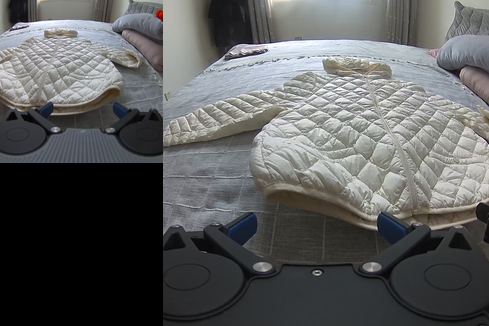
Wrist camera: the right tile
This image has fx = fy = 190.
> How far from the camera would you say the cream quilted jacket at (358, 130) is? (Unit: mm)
361 millimetres.
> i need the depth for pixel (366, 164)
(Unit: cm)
29.6 centimetres.
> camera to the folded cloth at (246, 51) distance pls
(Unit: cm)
106.6 centimetres.
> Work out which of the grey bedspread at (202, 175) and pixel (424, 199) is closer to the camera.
Pixel (424, 199).
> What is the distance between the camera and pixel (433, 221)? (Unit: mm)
218 millimetres.
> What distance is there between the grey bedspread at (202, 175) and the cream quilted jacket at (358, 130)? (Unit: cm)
32.7 centimetres.
